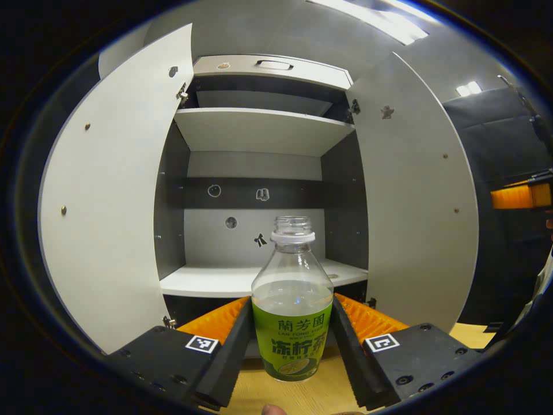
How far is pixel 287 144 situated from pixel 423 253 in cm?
54.1

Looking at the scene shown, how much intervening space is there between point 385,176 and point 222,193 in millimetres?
501

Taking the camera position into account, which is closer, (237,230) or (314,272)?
(314,272)

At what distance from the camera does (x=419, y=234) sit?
0.816 feet

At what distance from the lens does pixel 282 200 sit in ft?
2.172

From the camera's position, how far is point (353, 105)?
422 millimetres

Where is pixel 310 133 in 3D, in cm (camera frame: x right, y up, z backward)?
(9.9, 25.8, -51.5)

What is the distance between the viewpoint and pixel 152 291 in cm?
24.8

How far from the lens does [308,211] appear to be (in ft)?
2.214

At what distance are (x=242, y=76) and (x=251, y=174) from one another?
0.386m

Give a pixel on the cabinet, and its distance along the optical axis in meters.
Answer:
(263, 133), 0.518 meters

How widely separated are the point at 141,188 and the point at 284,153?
1.758 feet

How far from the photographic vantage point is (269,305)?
4.32 inches

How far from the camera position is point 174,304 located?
341 millimetres

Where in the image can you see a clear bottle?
(292,300)

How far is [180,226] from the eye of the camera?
533mm

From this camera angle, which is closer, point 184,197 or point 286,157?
point 184,197

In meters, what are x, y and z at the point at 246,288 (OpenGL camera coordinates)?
(-0.064, -0.186, -0.338)

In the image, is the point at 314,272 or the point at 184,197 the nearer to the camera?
the point at 314,272
